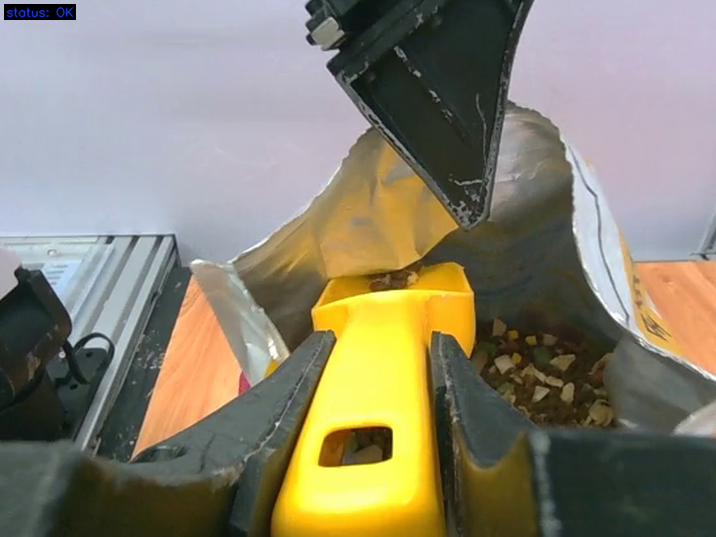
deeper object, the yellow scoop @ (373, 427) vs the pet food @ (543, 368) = The pet food.
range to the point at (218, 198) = 27.3 inches.
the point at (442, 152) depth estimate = 8.5 inches.
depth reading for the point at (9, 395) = 15.1 inches.
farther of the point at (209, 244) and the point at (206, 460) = The point at (209, 244).
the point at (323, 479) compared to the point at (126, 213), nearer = The point at (323, 479).
